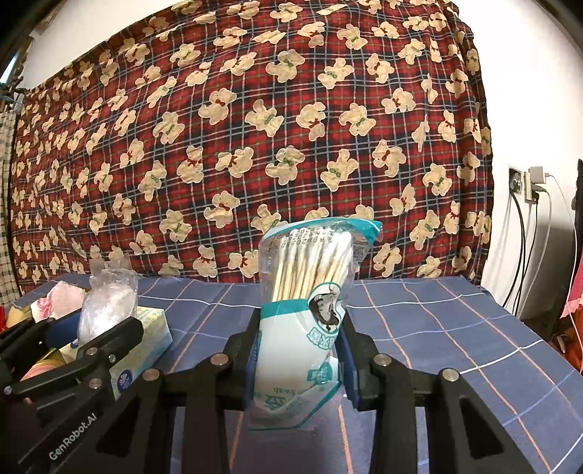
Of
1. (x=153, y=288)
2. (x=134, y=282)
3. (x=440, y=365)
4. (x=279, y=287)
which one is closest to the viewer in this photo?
(x=279, y=287)

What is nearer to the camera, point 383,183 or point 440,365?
point 440,365

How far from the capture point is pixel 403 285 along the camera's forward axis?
0.429 metres

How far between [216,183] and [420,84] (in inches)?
18.88

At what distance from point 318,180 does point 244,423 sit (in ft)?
1.330

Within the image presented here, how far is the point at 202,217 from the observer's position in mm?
443

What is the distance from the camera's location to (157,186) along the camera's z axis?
0.419 m

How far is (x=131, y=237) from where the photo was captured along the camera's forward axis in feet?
1.462

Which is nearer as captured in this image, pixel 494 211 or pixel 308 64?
pixel 308 64

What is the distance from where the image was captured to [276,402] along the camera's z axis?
2.87 inches

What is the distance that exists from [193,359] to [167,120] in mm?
438

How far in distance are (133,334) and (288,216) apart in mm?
370

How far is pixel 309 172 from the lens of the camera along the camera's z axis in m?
0.436

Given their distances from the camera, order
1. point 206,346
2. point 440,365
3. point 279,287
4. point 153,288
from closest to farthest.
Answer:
point 279,287 < point 440,365 < point 206,346 < point 153,288

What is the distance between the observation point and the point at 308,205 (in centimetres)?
45.0

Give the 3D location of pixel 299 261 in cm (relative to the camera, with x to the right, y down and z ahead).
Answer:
(0.4, 1.1, 10.7)

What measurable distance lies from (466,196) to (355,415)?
1.631ft

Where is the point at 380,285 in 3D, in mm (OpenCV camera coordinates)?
(178, 96, 436)

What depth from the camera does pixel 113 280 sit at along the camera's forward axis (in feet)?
0.432

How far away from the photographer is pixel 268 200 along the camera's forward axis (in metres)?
0.442

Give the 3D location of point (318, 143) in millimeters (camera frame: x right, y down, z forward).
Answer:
(51, -179, 420)

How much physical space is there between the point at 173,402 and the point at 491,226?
62.9cm

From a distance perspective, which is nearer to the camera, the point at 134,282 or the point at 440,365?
the point at 134,282
